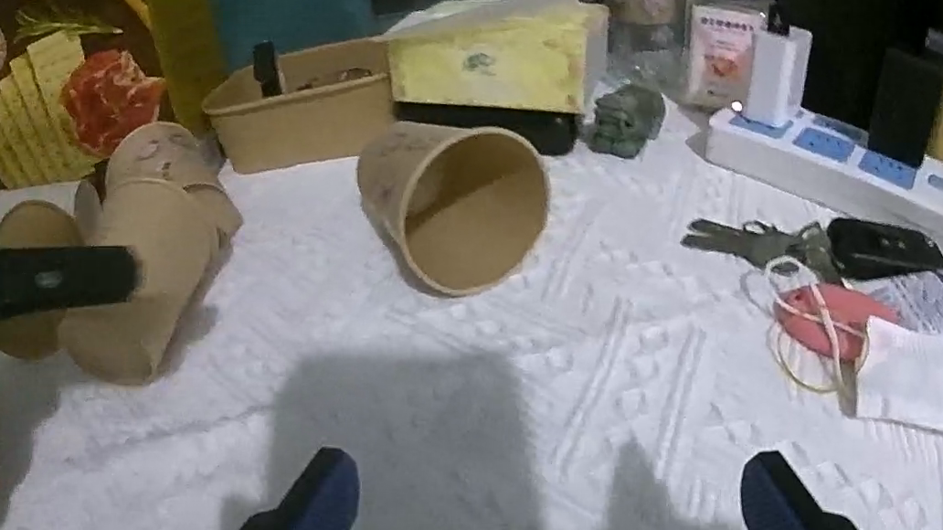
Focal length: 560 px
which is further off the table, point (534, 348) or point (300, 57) Point (300, 57)
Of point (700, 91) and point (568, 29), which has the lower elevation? Point (700, 91)
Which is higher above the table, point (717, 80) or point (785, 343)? Point (717, 80)
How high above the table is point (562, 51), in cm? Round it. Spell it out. Seven centimetres
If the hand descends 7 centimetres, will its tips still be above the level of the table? No
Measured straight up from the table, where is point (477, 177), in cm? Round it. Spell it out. Three centimetres
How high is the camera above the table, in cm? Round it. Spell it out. Sixteen centimetres
